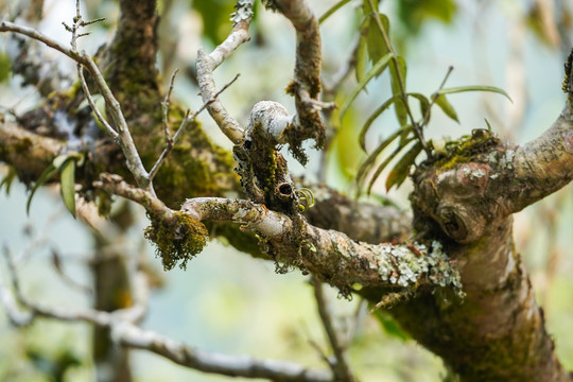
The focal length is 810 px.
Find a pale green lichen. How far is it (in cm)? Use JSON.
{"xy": [417, 265], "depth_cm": 63.2}
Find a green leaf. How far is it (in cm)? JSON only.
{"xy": [474, 89], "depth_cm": 67.5}
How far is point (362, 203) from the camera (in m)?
0.798
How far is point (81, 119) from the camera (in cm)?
73.2
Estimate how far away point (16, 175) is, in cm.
74.5
